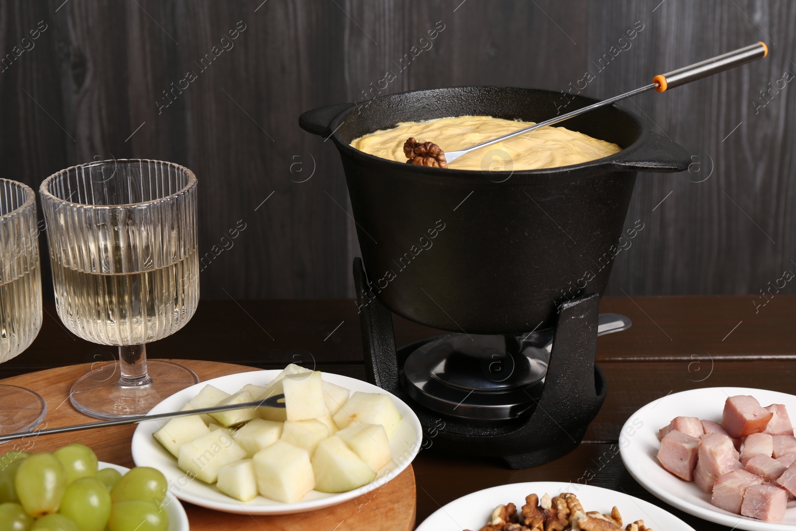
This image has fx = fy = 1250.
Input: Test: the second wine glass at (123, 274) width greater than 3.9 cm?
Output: Yes
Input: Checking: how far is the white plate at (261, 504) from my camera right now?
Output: Close to 63 cm.
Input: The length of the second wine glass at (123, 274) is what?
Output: Best guess, 15 cm.
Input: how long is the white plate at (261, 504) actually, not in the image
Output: Somewhere around 15 cm.
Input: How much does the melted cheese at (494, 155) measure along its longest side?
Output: Somewhere around 16 cm.
